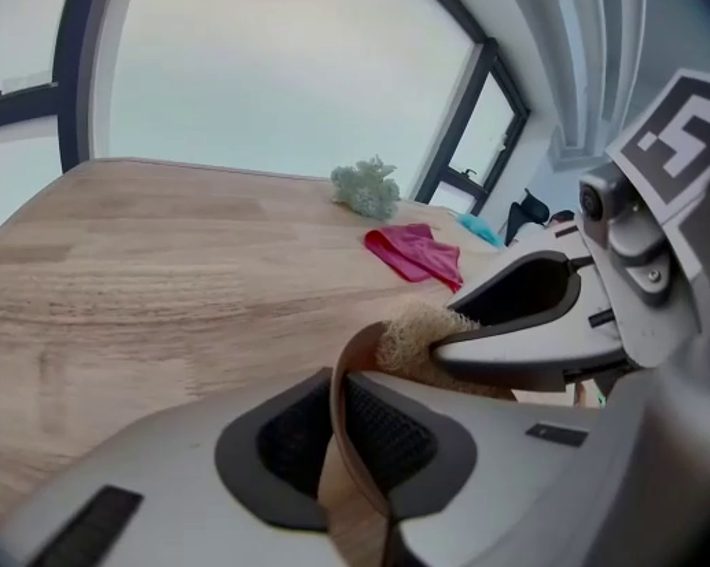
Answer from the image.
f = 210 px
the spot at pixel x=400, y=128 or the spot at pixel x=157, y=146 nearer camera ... the spot at pixel x=157, y=146
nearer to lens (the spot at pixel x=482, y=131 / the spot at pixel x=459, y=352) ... the spot at pixel x=459, y=352
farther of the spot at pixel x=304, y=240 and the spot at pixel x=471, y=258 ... the spot at pixel x=471, y=258
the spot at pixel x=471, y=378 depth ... 10.1 centimeters
